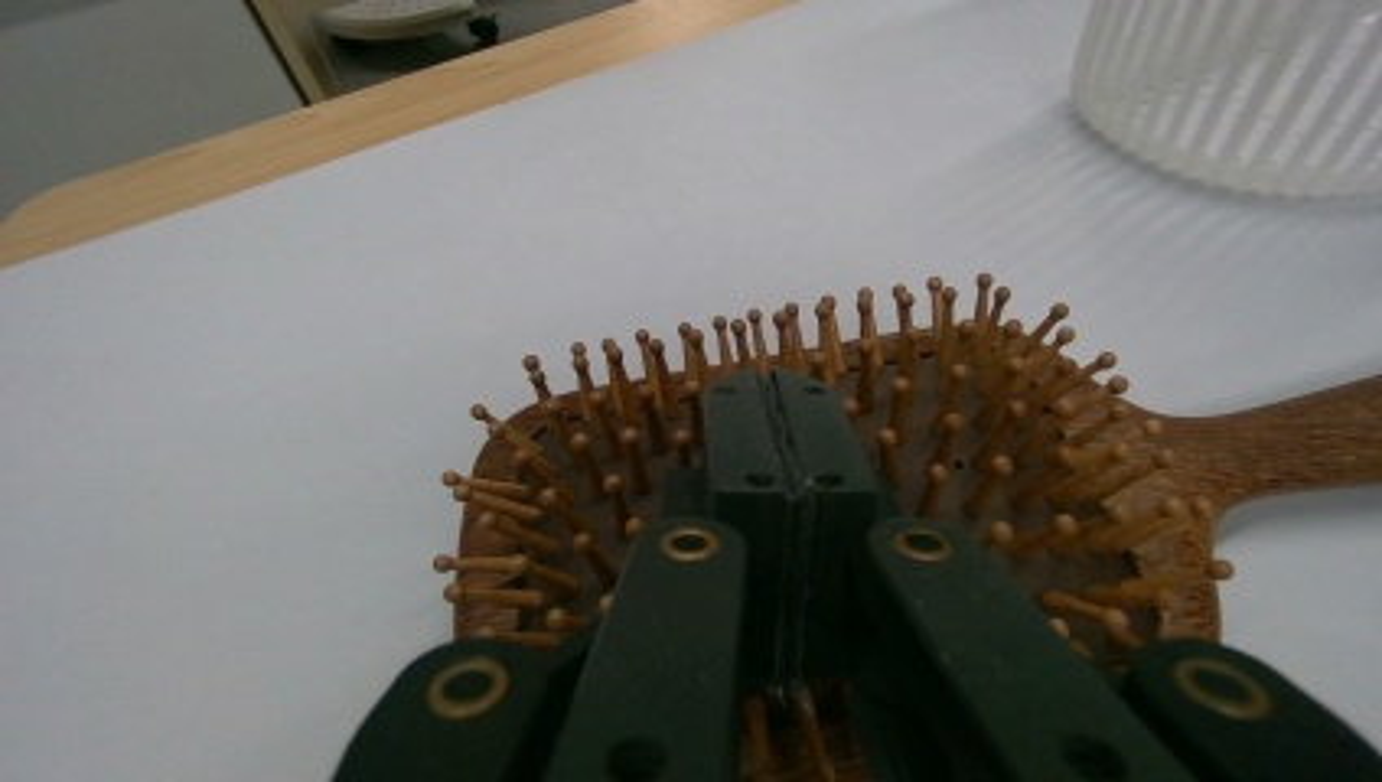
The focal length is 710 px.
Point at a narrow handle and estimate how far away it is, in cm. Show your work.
Pixel: (1298, 444)
Edge pixels: (1271, 404), (1289, 490)
Span in pixels = sqrt((1289 - 1271)^2 + (490 - 404)^2) = 88 px
Real span: about 1.7 cm
Distance = focal length * real span / span in pixels = 710 * 1.7 / 88 = 13.7 cm
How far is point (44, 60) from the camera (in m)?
0.971
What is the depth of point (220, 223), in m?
0.238
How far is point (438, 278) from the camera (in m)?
0.208
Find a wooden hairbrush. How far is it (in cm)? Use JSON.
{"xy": [1090, 483], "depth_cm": 11.1}
